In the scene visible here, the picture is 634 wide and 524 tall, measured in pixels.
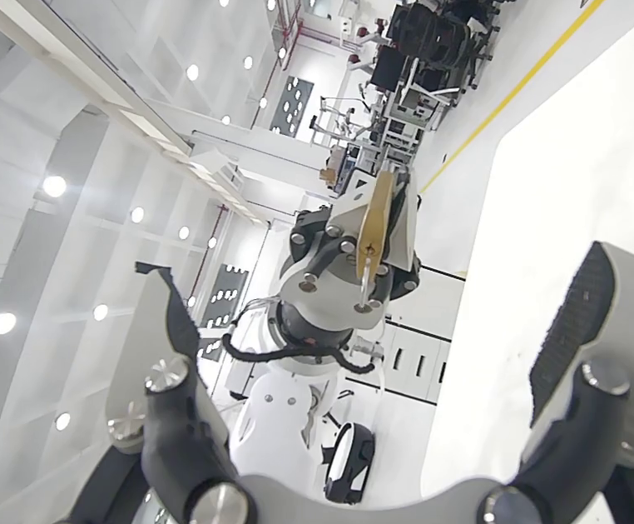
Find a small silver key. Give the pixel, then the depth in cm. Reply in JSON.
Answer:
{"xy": [360, 294], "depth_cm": 29.5}

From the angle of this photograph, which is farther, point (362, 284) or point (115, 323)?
point (115, 323)

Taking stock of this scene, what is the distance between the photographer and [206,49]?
20.867 ft

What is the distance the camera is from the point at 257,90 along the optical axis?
298.22 inches

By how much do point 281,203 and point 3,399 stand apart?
16.339ft

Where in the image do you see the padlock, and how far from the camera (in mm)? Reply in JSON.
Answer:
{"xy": [373, 223], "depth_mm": 253}

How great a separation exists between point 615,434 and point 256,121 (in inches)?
316.73

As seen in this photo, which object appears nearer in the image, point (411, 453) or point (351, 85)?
point (411, 453)

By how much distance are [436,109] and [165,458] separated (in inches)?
256.20

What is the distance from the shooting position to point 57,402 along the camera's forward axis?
5.80 meters

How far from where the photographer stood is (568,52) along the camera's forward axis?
224.0cm

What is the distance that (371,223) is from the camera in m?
0.26

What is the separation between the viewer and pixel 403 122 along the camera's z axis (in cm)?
615.8

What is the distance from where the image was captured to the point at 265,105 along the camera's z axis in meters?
7.63

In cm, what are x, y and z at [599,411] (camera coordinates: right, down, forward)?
(5.8, 3.1, 7.6)

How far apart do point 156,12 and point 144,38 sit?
0.37 m

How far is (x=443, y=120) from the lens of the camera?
18.323 ft

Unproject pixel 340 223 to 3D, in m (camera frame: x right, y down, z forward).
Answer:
(0.019, -0.029, 0.286)
